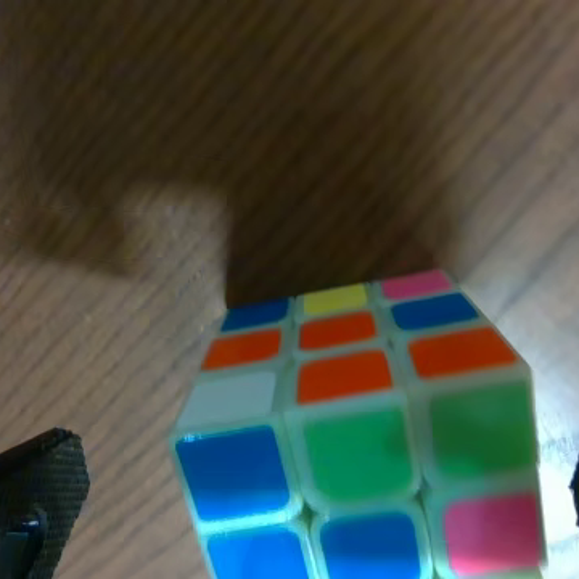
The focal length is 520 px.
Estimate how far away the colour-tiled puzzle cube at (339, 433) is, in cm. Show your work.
Actual span ≈ 5.4 cm
Edge pixels: (173, 446), (532, 420)
Span in pixels = sqrt((532 - 173)^2 + (446 - 420)^2) = 360 px
Depth = focal length * actual span / span in pixels = 520 * 5.4 / 360 = 7.8 cm
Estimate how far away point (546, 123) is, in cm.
11.6
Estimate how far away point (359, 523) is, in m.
0.082
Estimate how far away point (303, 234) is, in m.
0.125
